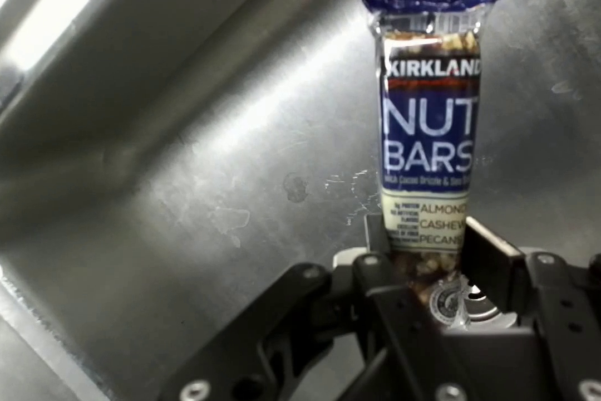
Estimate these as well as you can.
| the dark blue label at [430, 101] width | 1 inch |
